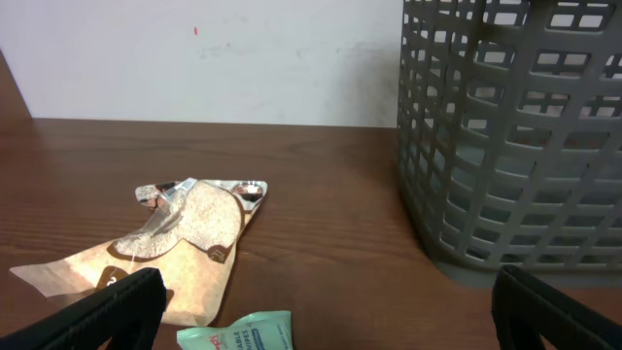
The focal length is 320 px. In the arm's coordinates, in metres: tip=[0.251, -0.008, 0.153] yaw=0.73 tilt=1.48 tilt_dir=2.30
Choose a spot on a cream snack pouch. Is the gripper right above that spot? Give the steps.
Cream snack pouch: at (182, 244)
Spot straight below the gripper: below the image
Error right in the image ≈ -0.125 m
Error up in the image ≈ 0.164 m
Image right, in the arm's axes = (cos(yaw), sin(yaw)) = (cos(0.73), sin(0.73)) = (0.745, 0.667)
Image up, in the arm's axes = (-sin(yaw), cos(yaw)) = (-0.667, 0.745)
Move = error right · image right + error up · image up = -0.125 · (0.745, 0.667) + 0.164 · (-0.667, 0.745) = (-0.203, 0.039) m
Goal = tip + move = (0.251, -0.008) + (-0.203, 0.039) = (0.048, 0.031) m
Distance to move = √((-0.203)² + 0.039²) = 0.207 m
Lined up (within 0.02 m)? 0.207 ≥ 0.02, so no
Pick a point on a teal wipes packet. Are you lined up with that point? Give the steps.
Teal wipes packet: at (259, 332)
Spot straight below the gripper: below the image
Error right in the image ≈ -0.034 m
Error up in the image ≈ 0.070 m
Image right, in the arm's axes = (cos(yaw), sin(yaw)) = (cos(0.73), sin(0.73)) = (0.745, 0.667)
Image up, in the arm's axes = (-sin(yaw), cos(yaw)) = (-0.667, 0.745)
Move = error right · image right + error up · image up = -0.034 · (0.745, 0.667) + 0.070 · (-0.667, 0.745) = (-0.072, 0.029) m
Goal = tip + move = (0.251, -0.008) + (-0.072, 0.029) = (0.179, 0.021) m
Distance to move = √((-0.072)² + 0.029²) = 0.078 m
Lined up (within 0.02 m)? 0.078 ≥ 0.02, so no
